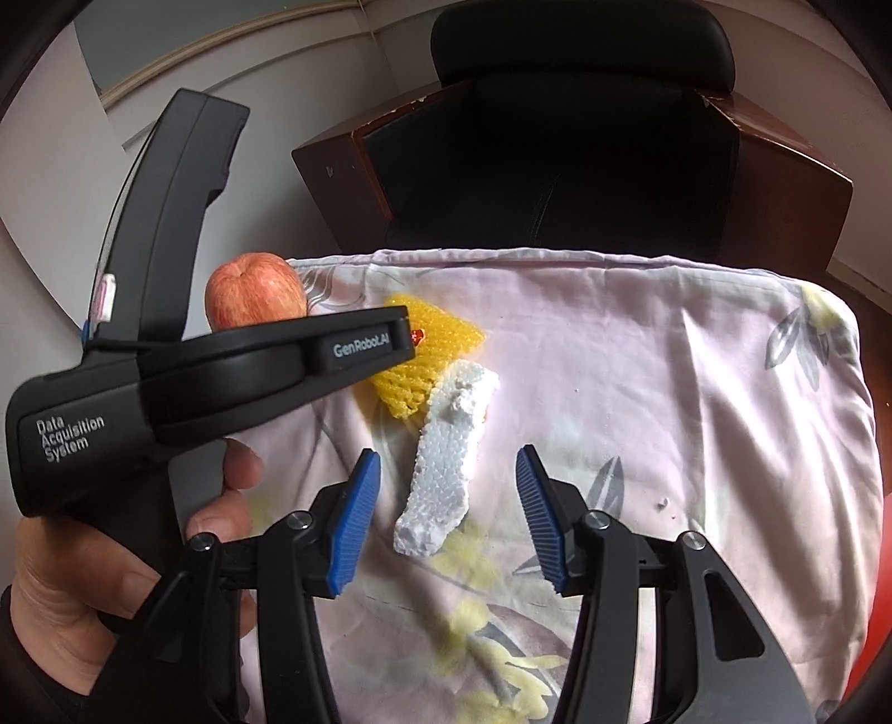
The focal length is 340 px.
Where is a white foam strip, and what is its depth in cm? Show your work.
Position in the image: (446, 468)
Edge pixels: (416, 452), (474, 466)
Span in the image = sqrt((474 - 416)**2 + (466 - 452)**2) = 60 px
Physical span ~ 2.6 cm
Distance from the camera = focal length * physical span / span in the image = 340 * 2.6 / 60 = 14.7 cm
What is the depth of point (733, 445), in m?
0.12
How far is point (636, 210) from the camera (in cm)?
43.2
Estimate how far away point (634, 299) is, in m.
0.17
